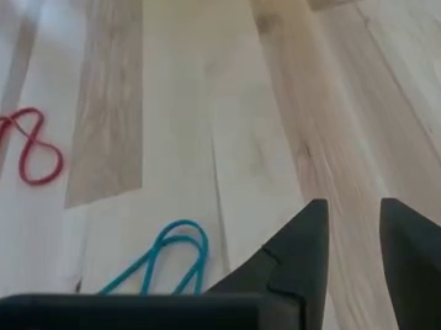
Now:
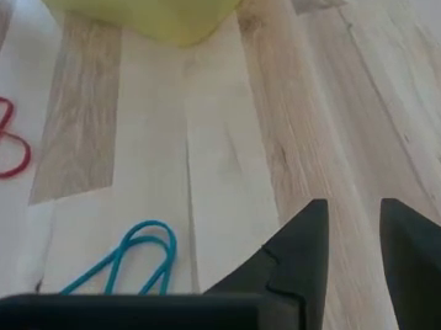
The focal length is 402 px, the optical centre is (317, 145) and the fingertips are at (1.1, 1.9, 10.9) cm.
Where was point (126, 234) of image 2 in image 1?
[159, 234]
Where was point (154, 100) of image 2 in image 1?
[178, 102]
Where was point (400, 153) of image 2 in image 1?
[425, 144]
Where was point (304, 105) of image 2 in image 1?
[326, 100]
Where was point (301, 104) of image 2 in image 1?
[322, 99]
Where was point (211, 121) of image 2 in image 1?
[234, 120]
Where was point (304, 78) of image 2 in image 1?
[324, 73]
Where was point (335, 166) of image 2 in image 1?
[360, 160]
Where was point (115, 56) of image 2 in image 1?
[137, 60]
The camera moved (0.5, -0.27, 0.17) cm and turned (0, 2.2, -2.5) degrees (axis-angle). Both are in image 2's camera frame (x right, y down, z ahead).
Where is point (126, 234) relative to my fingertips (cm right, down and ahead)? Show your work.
Match in image 1: (159, 234)
Lens distortion: small, but the parallax is too slight for a reliable depth
Estimated depth: about 20.5 cm
Right of the camera = (x - centre x) * depth / focal length = (126 - 317) * 20.5 / 402 = -9.7 cm
Down from the camera = (y - centre y) * depth / focal length = (234 - 145) * 20.5 / 402 = 4.5 cm
Offset = (right, down, depth) - fingertips = (-9.7, 4.5, 20.5) - (1.1, 1.9, 10.9) = (-10.8, 2.6, 9.6) cm
Between the fingers? no
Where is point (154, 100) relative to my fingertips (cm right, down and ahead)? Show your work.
Match in image 1: (178, 102)
Lens distortion: small
Without the rotation = (178, 102) rotated by (0, -2.2, 2.5) degrees = (163, 95)
Shift in x = 163 - 154 = 9 px, too small to triangulate
Estimated depth: about 26.0 cm
Right of the camera = (x - centre x) * depth / focal length = (154 - 317) * 26.0 / 402 = -10.5 cm
Down from the camera = (y - centre y) * depth / focal length = (100 - 145) * 26.0 / 402 = -2.9 cm
Offset = (right, down, depth) - fingertips = (-10.5, -2.9, 26.0) - (1.1, 1.9, 10.9) = (-11.6, -4.8, 15.1) cm
Between the fingers? no
